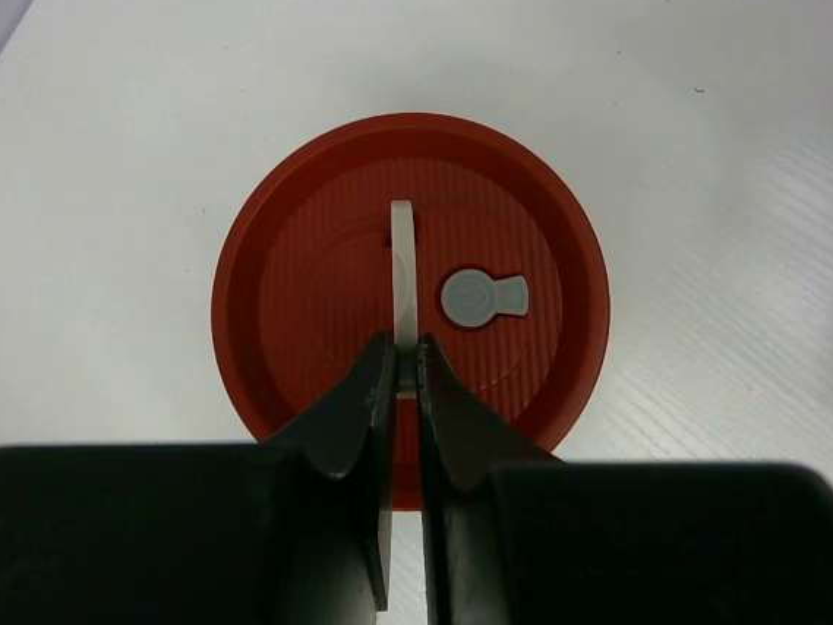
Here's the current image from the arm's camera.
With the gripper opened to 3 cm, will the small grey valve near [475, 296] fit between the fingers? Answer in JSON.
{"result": true}
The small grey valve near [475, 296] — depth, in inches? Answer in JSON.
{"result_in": 6.3}
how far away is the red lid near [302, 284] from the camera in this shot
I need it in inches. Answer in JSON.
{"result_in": 6.8}
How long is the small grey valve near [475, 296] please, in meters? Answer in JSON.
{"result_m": 0.024}
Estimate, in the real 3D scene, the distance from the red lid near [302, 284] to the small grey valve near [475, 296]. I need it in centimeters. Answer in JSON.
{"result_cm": 5.2}
